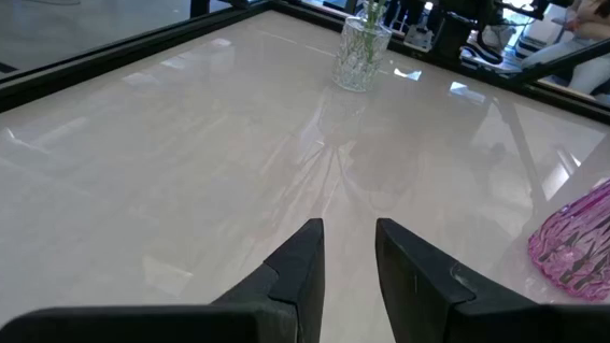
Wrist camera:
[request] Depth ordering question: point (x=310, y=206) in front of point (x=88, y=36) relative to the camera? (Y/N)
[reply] Y.
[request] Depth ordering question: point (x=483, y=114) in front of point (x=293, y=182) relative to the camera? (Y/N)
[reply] N.
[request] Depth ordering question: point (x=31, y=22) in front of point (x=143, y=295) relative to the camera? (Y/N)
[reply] N.
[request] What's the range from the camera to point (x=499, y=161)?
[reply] 0.422 meters.
